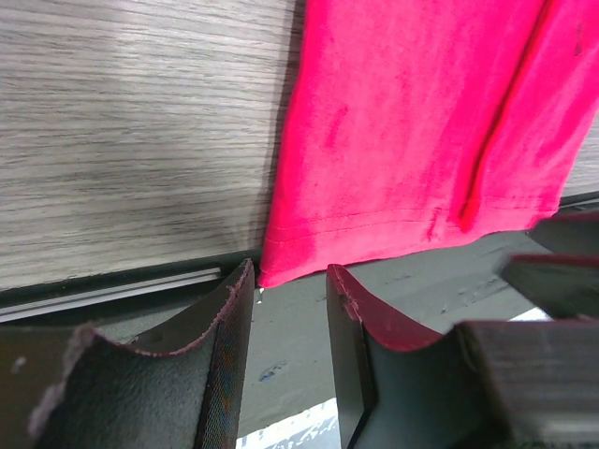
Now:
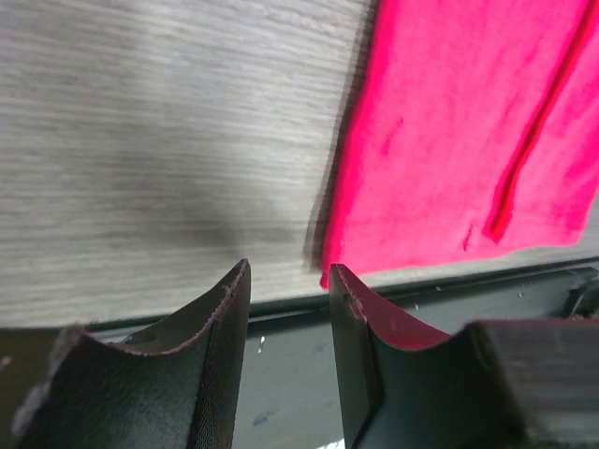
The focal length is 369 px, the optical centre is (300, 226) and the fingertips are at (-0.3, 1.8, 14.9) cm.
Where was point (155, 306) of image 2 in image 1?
[135, 260]
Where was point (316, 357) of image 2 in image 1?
[320, 308]
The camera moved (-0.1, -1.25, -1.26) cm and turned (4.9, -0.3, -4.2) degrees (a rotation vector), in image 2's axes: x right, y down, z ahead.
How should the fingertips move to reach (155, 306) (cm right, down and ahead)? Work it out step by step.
Match in image 1: (135, 260)
Lens distortion: small
With the camera's turn undone = (135, 260) rotated by (-4.9, 0.3, 4.2) degrees = (132, 280)
Disparity in y = 280 − 306 = -26 px
Pixels from centre = 280 − 226 = 54 px
Depth = (focal length × move down − pixels from centre × move ahead) / disparity = (369 × (-1.25) − 54 × (-1.26)) / (-26) = (-461.25 − (-68.04)) / (-26) = -393.21 / (-26) = 15.1 cm
Right of the camera = (x − centre x) × depth / focal length = (155 − 300) × 15.1 / 369 = -5.9 cm
Down from the camera = (y − centre y) × depth / focal length = (306 − 226) × 15.1 / 369 = 3.3 cm
From the fingertips = (right, down, depth) − fingertips = (-5.9, 3.3, 15.1) − (-0.3, 1.8, 14.9) = (-5.6, 1.5, 0.2) cm
Between the fingers? no
